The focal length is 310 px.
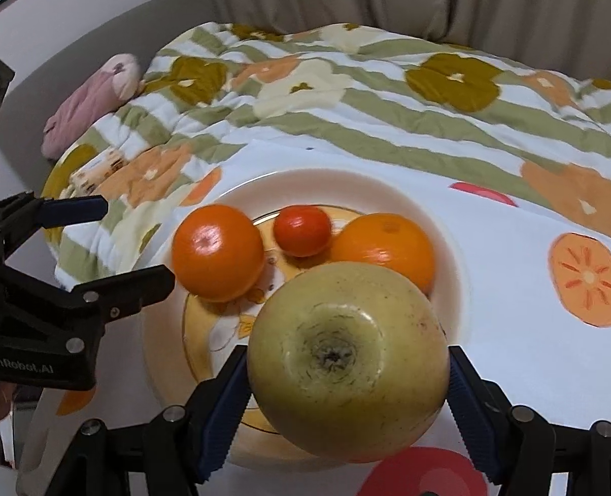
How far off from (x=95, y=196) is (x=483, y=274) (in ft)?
0.918

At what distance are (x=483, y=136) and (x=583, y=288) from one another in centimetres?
48.1

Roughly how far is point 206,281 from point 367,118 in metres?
0.570

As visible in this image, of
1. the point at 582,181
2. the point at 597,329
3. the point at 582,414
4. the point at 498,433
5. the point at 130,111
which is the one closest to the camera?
the point at 498,433

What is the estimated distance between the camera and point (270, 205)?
23.6 cm

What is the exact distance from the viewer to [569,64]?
2.178 ft

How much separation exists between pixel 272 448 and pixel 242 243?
112mm

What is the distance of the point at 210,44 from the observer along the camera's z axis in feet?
3.095

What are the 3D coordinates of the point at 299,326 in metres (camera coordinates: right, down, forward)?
(-0.002, 0.022, 0.084)

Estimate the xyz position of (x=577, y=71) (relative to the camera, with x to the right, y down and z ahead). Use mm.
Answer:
(941, -683, 658)

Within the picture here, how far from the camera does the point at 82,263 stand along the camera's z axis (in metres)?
0.568

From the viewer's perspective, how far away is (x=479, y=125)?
1.833ft

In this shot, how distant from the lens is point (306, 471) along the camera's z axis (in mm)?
112

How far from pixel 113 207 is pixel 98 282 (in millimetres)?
607

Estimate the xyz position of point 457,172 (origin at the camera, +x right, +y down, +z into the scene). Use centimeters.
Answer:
(26.2, -13.7, 48.9)

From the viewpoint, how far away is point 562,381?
129mm

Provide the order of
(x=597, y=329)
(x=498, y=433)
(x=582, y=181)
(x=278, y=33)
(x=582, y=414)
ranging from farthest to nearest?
(x=278, y=33) → (x=582, y=181) → (x=597, y=329) → (x=582, y=414) → (x=498, y=433)

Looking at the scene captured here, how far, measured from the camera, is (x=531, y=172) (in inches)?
17.67

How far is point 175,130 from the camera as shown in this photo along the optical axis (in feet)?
2.511

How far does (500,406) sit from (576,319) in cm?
15.3

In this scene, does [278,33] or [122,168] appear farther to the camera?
[278,33]

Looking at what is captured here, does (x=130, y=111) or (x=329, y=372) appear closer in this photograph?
(x=329, y=372)

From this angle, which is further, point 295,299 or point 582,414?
point 582,414
